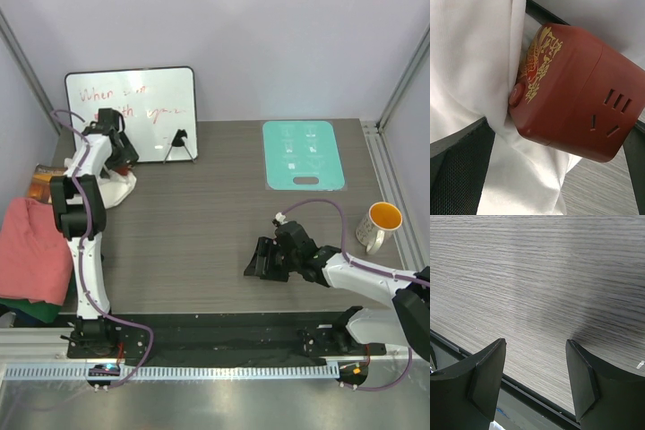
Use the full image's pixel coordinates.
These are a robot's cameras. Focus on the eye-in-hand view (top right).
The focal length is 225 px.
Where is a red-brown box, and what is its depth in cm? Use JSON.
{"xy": [582, 101], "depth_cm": 10.7}
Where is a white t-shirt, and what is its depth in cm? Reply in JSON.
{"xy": [445, 49], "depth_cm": 11.8}
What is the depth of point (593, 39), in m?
0.107
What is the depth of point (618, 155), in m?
0.197
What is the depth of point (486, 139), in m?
0.129
